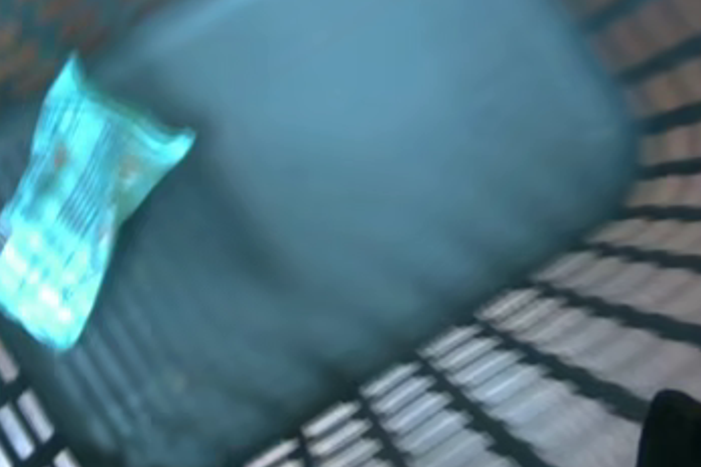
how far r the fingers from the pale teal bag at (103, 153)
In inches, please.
Measured at the fingertips, my distance to the pale teal bag at (103, 153) is 10.2 in.
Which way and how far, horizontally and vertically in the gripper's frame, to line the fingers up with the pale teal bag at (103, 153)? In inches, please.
The in-plane displacement from the gripper axis to the pale teal bag at (103, 153) amounts to 3.6 in left and 2.1 in down.
